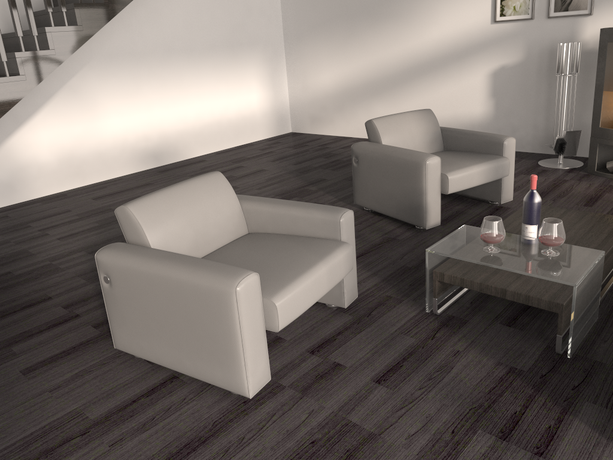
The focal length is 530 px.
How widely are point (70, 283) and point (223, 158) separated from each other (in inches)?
136

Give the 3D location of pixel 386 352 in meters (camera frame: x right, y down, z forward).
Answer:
(0.36, 0.64, 2.37)

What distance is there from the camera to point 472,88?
591cm

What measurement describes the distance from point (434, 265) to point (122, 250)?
1471 mm

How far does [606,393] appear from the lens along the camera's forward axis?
2011 millimetres

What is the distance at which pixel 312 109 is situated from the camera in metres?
7.60

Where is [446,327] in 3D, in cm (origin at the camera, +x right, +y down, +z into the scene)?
(67, 56, 253)

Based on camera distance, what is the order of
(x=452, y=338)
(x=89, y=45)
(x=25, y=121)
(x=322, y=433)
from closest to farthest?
(x=322, y=433) < (x=452, y=338) < (x=25, y=121) < (x=89, y=45)

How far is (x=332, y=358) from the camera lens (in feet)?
7.74

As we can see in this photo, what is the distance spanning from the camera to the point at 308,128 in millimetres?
7754

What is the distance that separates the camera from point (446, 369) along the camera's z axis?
2224 millimetres

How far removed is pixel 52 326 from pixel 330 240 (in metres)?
1.56

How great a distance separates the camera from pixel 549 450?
5.79 ft

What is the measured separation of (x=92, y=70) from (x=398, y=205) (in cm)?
373

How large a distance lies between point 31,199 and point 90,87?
132cm

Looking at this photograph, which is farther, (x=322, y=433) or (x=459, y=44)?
(x=459, y=44)

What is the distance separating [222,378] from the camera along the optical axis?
6.95 ft

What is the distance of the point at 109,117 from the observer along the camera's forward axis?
19.2 ft

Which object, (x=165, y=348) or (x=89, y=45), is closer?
(x=165, y=348)

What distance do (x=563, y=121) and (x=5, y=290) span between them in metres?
4.82

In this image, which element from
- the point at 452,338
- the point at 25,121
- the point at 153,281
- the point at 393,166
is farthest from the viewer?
the point at 25,121

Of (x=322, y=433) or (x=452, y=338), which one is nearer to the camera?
(x=322, y=433)

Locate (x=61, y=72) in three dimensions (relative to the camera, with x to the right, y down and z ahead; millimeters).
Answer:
(-2490, -1391, 5402)
